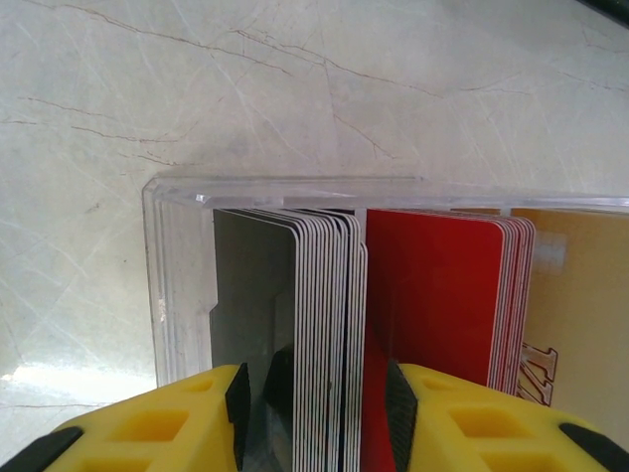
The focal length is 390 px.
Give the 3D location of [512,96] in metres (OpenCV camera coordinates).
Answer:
(0.076, -0.054, 0.150)

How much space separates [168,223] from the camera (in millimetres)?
124

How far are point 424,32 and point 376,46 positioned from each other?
0.02 meters

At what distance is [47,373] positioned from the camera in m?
0.12

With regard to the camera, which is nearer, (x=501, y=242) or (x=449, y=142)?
(x=501, y=242)

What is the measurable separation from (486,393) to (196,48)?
0.388 ft

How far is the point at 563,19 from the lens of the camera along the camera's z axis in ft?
0.49

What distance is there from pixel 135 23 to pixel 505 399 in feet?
0.43

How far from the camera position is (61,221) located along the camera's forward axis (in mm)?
115

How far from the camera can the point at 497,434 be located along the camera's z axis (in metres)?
0.07

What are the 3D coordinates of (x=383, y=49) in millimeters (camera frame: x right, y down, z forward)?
(23, -64, 133)

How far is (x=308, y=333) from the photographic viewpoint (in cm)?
7.5

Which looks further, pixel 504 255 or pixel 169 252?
pixel 169 252

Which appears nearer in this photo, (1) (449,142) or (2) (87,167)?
(2) (87,167)

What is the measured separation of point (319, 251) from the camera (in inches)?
2.95

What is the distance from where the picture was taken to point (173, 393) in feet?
0.25
